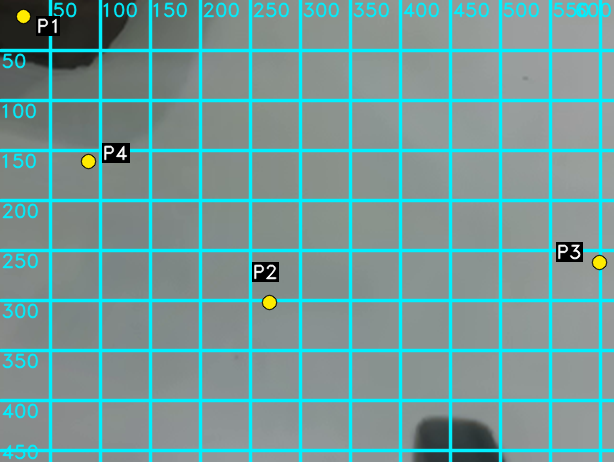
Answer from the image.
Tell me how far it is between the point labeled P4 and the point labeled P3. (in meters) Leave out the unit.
0.224

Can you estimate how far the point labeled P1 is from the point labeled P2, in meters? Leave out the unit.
0.154

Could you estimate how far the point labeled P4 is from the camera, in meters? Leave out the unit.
0.504

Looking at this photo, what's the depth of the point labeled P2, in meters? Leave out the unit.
0.477

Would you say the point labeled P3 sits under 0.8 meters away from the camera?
yes

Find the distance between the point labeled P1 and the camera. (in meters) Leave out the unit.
0.463

